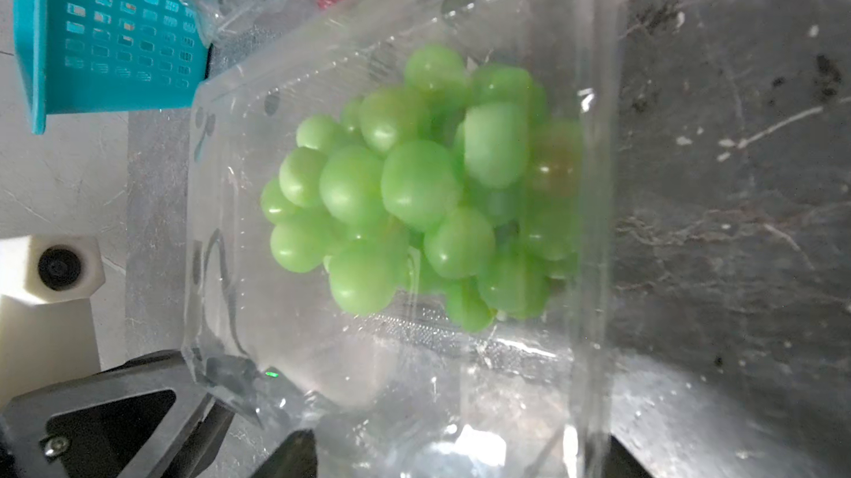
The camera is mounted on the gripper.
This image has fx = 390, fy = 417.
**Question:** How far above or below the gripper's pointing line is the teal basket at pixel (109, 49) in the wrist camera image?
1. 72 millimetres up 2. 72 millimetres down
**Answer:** 1

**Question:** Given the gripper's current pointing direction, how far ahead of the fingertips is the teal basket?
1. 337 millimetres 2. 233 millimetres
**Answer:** 2

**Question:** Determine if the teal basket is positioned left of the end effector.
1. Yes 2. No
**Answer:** 1

